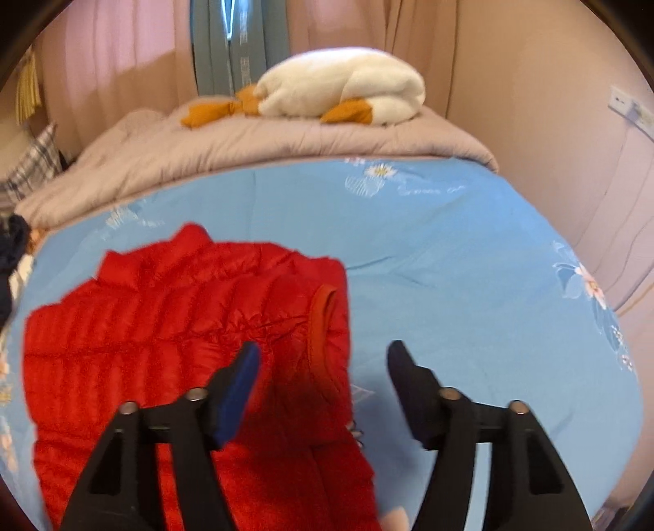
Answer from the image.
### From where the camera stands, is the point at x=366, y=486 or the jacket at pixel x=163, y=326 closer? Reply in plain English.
Depth-wise, of the point at x=366, y=486 and the jacket at pixel x=163, y=326, the nearer is the point at x=366, y=486.

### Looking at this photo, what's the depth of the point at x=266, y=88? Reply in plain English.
The point at x=266, y=88 is at a depth of 542 mm.

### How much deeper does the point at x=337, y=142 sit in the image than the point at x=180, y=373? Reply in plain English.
Relative to the camera, the point at x=337, y=142 is deeper than the point at x=180, y=373 by 358 mm.

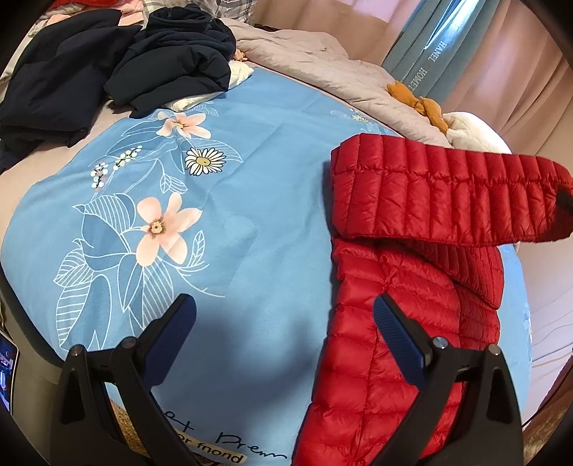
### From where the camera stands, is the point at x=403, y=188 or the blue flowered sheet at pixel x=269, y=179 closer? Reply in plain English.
Depth-wise, of the point at x=403, y=188 and the blue flowered sheet at pixel x=269, y=179, the nearer is the point at x=403, y=188.

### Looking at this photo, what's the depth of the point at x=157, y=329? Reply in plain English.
The point at x=157, y=329 is at a depth of 71 mm.

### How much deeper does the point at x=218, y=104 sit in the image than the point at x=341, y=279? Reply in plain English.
Relative to the camera, the point at x=218, y=104 is deeper than the point at x=341, y=279 by 141 mm.

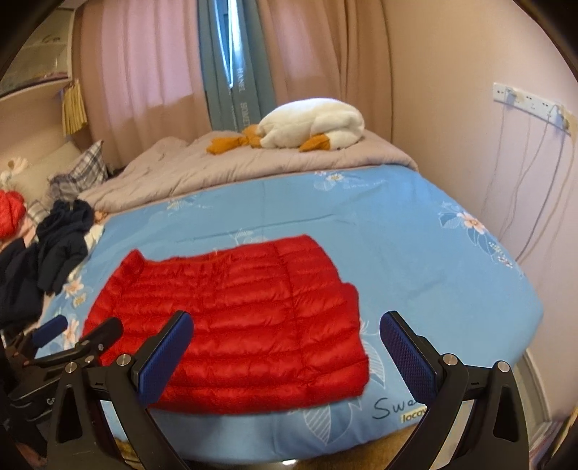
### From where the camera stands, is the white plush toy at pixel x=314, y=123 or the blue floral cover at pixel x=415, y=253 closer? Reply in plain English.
Depth-wise, of the white plush toy at pixel x=314, y=123 and the blue floral cover at pixel x=415, y=253, the nearer is the blue floral cover.

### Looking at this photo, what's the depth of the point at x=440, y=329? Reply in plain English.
The point at x=440, y=329 is at a depth of 278 mm.

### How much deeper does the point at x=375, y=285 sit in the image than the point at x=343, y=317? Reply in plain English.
Relative to the camera, the point at x=375, y=285 is deeper than the point at x=343, y=317 by 134 mm.

